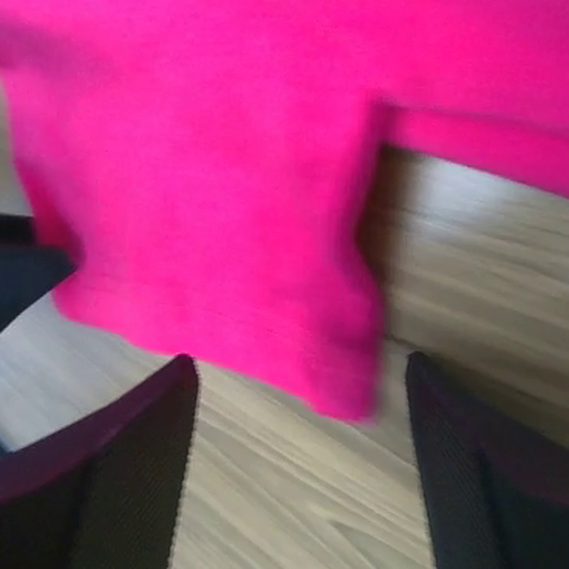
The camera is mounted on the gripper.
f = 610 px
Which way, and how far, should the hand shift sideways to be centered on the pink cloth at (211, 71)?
Probably 2.2 centimetres left.
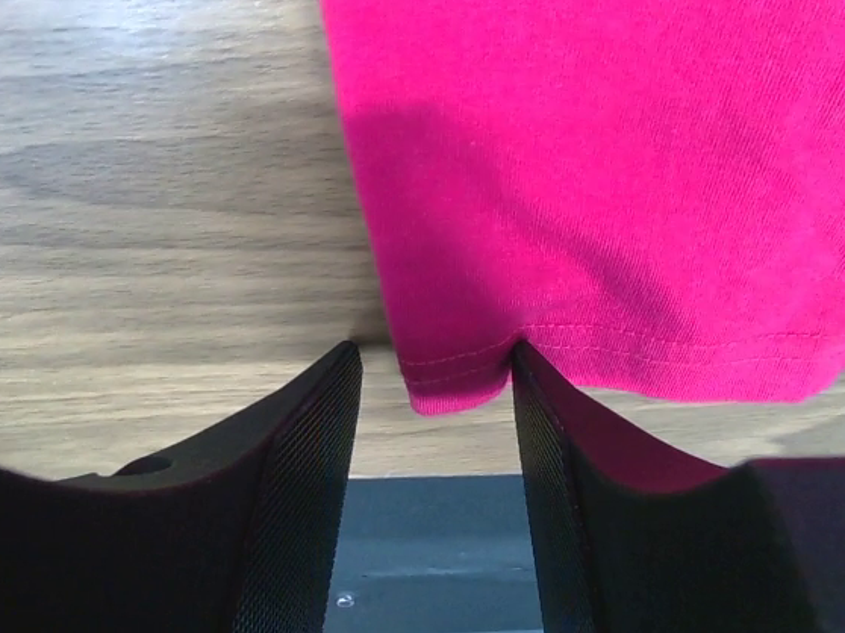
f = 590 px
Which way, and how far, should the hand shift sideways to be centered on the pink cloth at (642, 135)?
Probably 4.3 centimetres right.
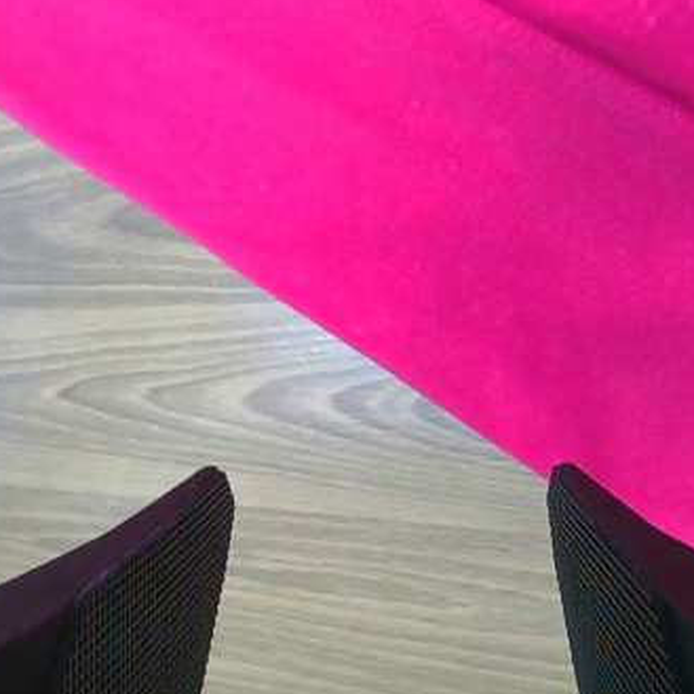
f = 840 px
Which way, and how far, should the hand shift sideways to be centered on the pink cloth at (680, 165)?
Probably 7.0 centimetres right.
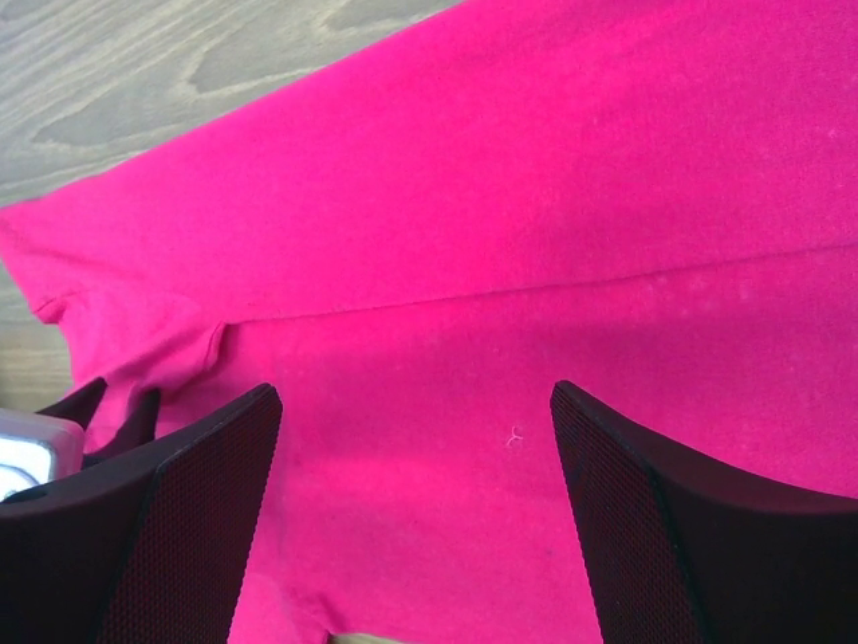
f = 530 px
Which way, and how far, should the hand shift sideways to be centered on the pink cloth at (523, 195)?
Probably 4.7 centimetres right.
